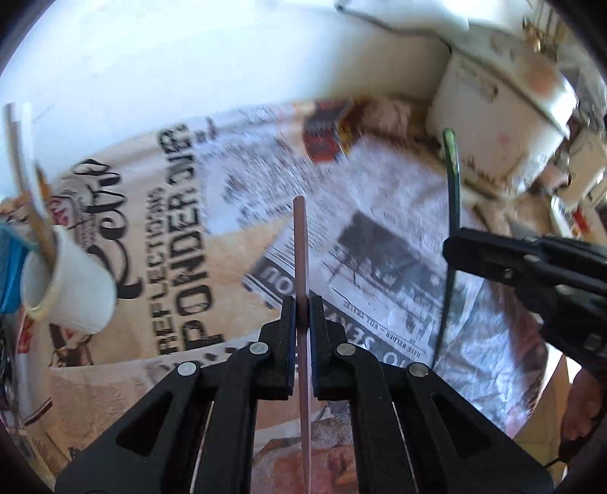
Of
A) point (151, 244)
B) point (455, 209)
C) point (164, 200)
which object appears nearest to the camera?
point (455, 209)

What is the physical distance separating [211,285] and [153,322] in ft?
0.244

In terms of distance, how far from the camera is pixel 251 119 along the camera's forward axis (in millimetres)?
273

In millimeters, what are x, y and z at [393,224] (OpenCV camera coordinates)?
(106, -24, 263)

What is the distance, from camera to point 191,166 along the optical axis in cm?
28.5

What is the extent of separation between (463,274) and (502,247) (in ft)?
0.670

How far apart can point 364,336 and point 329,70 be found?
35.1cm

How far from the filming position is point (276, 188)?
0.903ft

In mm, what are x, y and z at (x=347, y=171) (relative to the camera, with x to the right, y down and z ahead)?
(58, -99, 301)

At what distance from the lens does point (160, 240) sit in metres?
0.229

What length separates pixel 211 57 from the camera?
0.201 meters

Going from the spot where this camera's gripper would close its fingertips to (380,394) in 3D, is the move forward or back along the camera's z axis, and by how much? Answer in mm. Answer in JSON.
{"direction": "back", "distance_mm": 75}

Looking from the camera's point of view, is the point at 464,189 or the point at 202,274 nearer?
the point at 202,274

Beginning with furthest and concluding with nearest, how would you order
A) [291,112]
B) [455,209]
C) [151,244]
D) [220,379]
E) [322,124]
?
[322,124] > [291,112] > [151,244] > [455,209] > [220,379]

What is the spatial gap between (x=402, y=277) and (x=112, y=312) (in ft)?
1.039

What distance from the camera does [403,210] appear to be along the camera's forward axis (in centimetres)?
27.6

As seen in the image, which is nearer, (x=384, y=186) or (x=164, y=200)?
(x=164, y=200)

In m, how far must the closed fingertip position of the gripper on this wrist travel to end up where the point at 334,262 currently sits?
0.108

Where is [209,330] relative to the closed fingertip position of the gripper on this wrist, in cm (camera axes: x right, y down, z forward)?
(-8.6, 4.3, 6.0)

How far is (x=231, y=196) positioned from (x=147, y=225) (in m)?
0.114

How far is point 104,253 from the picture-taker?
211 mm

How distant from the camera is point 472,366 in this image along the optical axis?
18.5 cm

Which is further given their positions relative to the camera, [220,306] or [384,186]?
[384,186]

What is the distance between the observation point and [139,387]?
150mm

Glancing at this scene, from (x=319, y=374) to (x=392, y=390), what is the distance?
0.025 meters

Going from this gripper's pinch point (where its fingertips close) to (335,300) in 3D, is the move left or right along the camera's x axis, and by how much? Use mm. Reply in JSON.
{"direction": "right", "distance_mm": 30}

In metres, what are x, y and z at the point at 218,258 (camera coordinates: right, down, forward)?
(-0.087, 0.014, 0.225)
